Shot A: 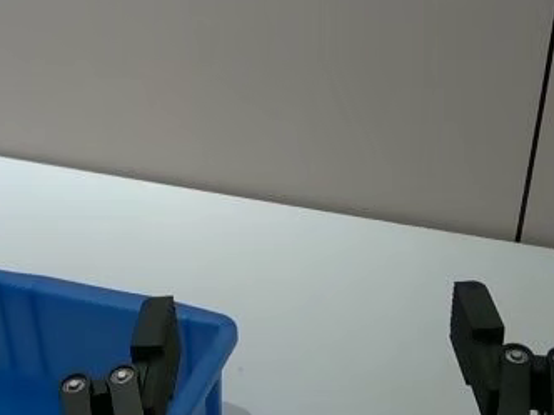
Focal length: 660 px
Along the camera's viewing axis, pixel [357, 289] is 503 millimeters out.
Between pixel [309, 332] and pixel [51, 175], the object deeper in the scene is pixel [51, 175].
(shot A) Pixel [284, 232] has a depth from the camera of 566 millimeters.
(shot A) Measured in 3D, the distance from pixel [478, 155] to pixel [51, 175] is 402 millimeters.
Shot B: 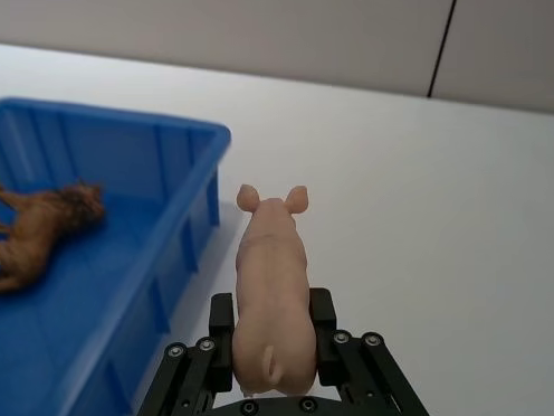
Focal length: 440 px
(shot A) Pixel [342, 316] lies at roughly 478 millimeters from the camera.
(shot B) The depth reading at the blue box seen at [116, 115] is 295 millimeters.
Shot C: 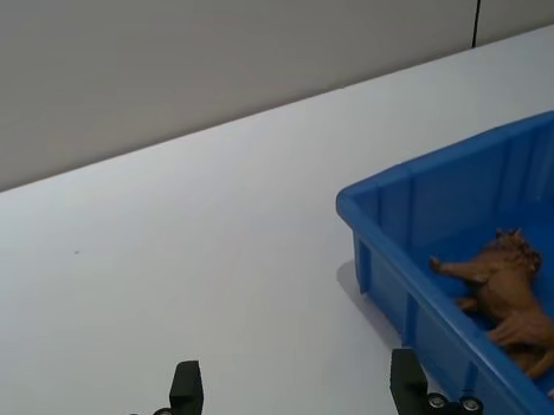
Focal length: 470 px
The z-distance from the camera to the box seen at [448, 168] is 277 millimeters.
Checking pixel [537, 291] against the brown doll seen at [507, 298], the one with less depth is the brown doll seen at [507, 298].
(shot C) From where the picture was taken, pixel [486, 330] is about 256 millimeters away.
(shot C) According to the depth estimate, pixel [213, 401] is 251 millimeters from the camera.
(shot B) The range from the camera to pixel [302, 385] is 146 millimeters.
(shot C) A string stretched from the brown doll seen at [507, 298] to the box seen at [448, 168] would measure 81 millimeters.
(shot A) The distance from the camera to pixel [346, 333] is 462 millimeters.
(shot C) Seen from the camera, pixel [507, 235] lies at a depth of 273 millimeters.
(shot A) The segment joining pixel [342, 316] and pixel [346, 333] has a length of 19 millimeters.
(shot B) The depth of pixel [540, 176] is 389 millimeters.
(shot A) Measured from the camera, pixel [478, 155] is 537 millimeters away.
